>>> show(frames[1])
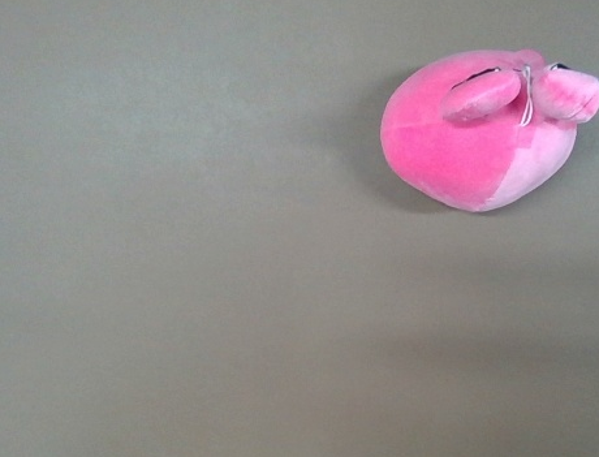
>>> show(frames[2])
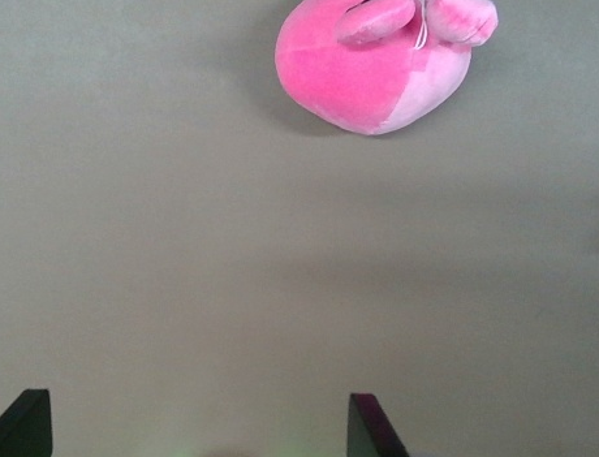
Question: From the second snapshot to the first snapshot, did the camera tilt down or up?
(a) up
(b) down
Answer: a

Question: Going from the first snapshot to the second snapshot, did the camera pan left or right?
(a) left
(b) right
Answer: b

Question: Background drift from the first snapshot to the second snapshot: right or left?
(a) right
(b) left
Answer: b

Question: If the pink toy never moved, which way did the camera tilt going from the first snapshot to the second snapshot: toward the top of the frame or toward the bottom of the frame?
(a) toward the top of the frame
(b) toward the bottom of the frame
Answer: b

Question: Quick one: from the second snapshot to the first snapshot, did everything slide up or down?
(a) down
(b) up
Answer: a

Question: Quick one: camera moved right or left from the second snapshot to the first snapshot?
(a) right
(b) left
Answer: b

